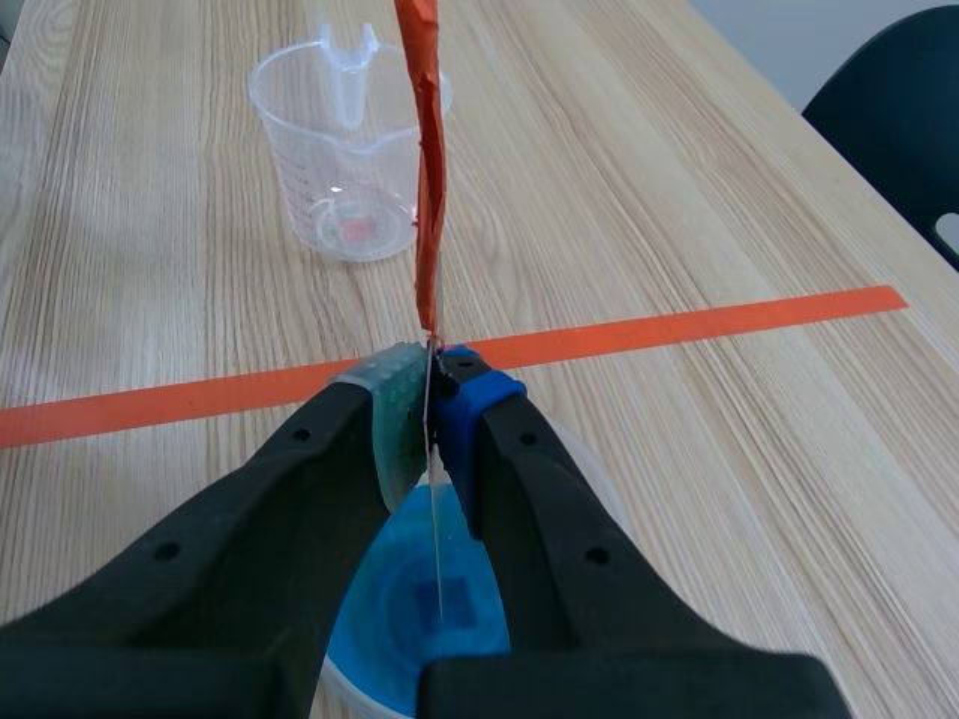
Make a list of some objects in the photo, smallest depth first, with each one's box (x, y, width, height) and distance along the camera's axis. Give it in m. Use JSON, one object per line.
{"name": "blue bowl", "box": [327, 485, 182, 231], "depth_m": 0.209}
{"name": "orange tape strip", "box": [0, 286, 907, 162], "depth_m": 0.253}
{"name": "clear plastic measuring cup", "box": [249, 24, 171, 237], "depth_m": 0.337}
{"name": "black chair", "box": [803, 4, 156, 266], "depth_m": 0.544}

